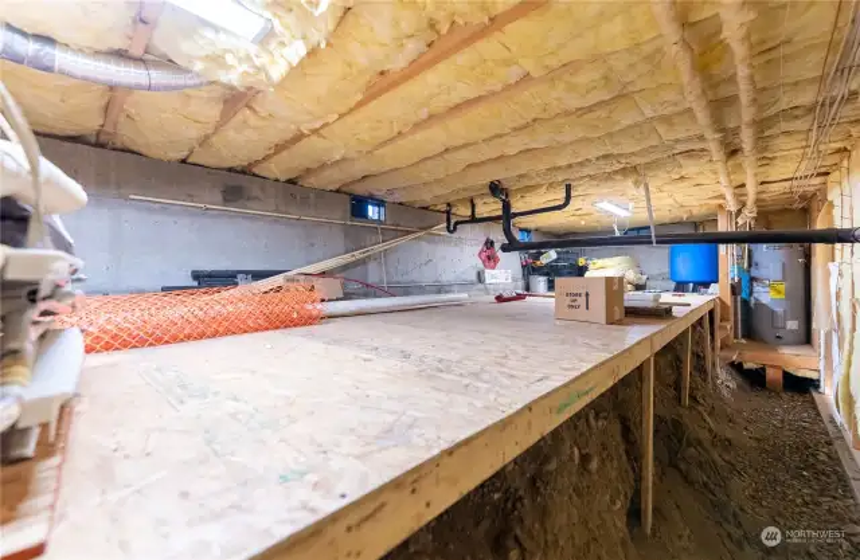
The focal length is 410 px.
I'd like the distance from the camera to the orange plastic fencing roll @ (190, 314).
=> Roughly 1.77 m
